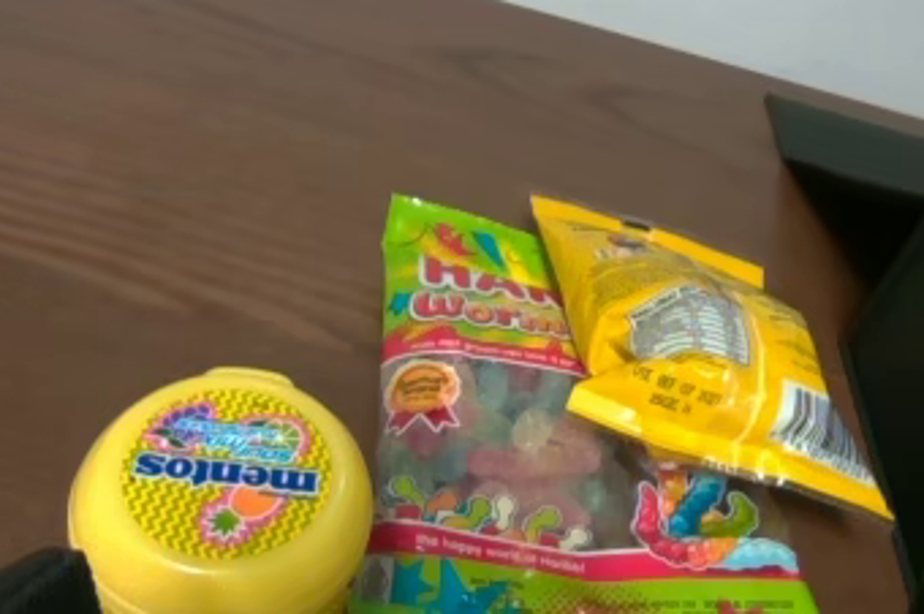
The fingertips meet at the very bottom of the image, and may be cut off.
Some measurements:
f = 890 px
Which side would I find the yellow packet at 702,384 on relative to my fingers, left or right?
That's right.
What's the along-axis gap between the gripper tips and the yellow packet at 702,384?
That'd be 6.4 inches.
